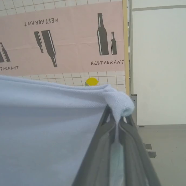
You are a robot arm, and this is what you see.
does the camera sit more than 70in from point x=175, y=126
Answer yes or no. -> No.
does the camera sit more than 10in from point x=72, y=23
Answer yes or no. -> Yes.
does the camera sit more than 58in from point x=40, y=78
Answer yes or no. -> No.
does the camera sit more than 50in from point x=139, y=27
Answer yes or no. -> No.
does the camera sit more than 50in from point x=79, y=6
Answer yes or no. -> No.
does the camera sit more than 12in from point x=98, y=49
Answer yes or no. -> Yes.
